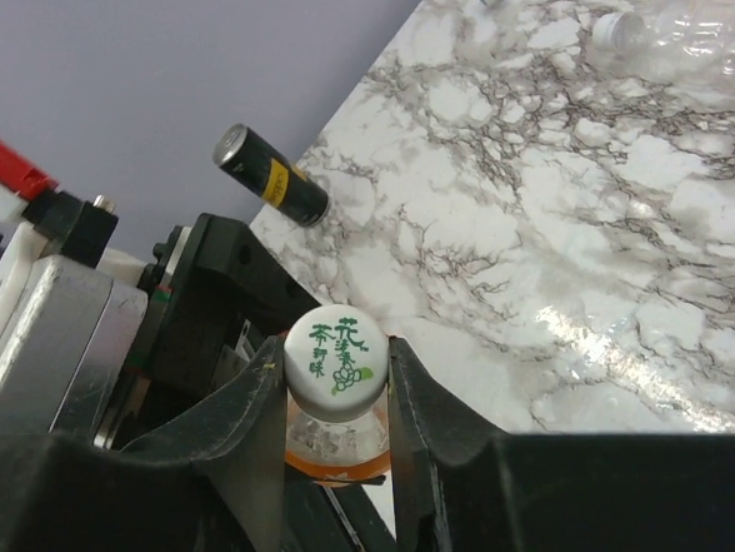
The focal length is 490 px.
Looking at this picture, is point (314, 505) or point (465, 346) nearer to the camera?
point (465, 346)

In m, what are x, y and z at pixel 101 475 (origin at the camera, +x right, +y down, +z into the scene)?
(-0.023, 0.017, 0.042)

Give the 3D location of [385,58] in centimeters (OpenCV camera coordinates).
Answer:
(2.5, -30.7, 69.7)

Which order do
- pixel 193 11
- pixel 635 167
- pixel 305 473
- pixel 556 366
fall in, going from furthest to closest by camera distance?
pixel 193 11
pixel 635 167
pixel 556 366
pixel 305 473

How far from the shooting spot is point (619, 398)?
0.329 metres

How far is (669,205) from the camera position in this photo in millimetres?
364

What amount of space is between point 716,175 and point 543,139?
0.495 feet

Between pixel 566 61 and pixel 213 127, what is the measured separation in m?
0.451

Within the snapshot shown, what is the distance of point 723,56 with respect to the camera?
0.386m

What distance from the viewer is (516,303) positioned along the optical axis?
407 mm

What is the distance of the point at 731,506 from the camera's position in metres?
0.031

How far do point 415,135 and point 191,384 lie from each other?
1.527 feet

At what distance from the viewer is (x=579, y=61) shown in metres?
0.475

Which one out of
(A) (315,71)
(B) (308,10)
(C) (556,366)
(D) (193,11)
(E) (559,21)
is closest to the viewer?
(C) (556,366)

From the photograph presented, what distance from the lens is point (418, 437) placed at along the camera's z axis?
0.081 m

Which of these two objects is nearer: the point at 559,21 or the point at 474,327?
the point at 474,327

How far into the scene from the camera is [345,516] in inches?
16.70

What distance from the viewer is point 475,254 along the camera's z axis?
1.493ft

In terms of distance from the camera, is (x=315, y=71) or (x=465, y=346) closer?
(x=465, y=346)

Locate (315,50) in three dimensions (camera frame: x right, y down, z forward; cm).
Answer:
(-7.4, -31.8, 69.6)

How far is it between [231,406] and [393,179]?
19.78 inches

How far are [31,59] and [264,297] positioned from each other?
55.1 cm

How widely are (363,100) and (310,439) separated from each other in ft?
1.962
